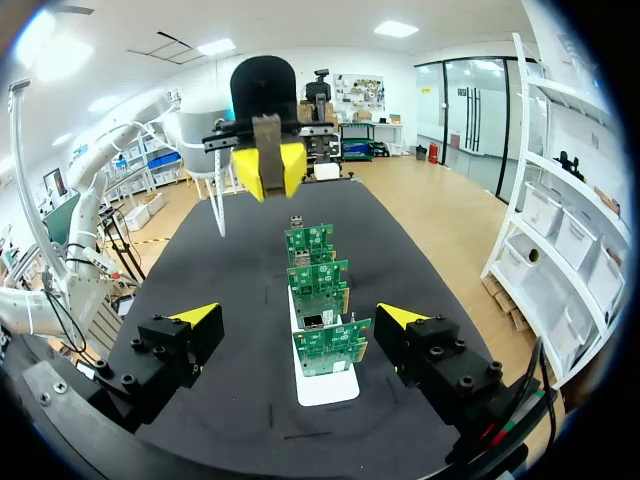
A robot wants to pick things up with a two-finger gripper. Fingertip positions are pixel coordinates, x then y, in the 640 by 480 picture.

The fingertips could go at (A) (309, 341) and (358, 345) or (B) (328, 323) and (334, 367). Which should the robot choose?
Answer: B

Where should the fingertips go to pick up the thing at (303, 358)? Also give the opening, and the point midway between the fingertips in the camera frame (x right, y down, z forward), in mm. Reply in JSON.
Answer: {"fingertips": [[286, 352], [374, 330]], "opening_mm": 81, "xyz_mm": [22, 96, 169]}

